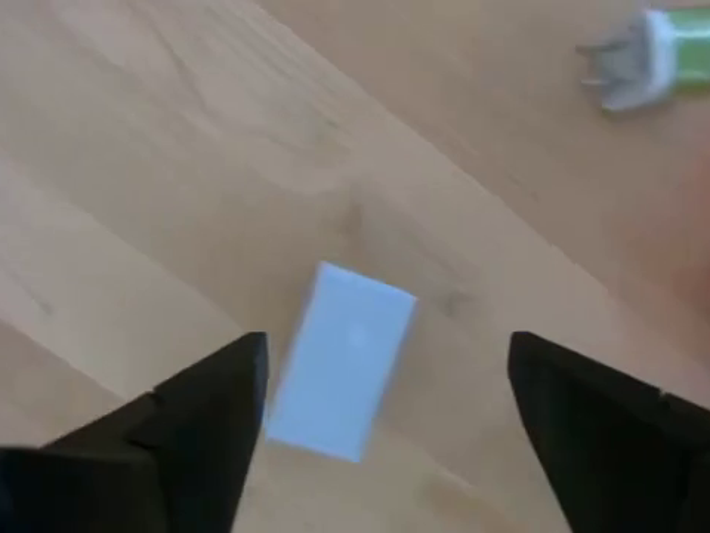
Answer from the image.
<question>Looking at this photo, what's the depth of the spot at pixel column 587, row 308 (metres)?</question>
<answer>0.197 m</answer>
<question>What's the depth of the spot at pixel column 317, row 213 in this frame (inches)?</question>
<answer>7.0 in</answer>
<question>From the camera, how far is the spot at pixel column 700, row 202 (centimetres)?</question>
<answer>20.3 cm</answer>
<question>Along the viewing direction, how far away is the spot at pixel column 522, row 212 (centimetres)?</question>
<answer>19.0 cm</answer>
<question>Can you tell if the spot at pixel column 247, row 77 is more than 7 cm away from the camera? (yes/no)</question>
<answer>yes</answer>
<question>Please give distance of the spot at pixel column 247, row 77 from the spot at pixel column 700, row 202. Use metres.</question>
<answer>0.190 m</answer>
